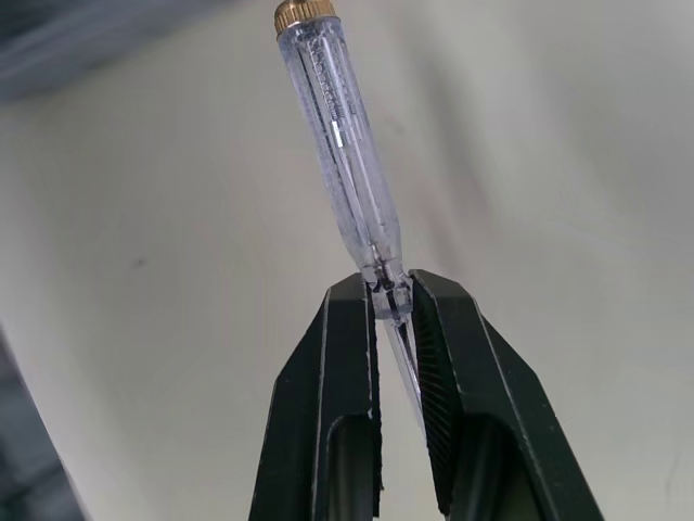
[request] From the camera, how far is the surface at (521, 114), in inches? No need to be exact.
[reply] Roughly 6 inches.
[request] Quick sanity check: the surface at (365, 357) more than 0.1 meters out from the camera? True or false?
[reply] False.
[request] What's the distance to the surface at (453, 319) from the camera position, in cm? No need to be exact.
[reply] Roughly 7 centimeters.
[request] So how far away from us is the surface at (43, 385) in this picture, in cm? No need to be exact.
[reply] Roughly 15 centimeters.
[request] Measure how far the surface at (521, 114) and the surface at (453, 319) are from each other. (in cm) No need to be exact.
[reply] Roughly 11 centimeters.
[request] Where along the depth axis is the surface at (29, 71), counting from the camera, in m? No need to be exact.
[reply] Roughly 0.14 meters.
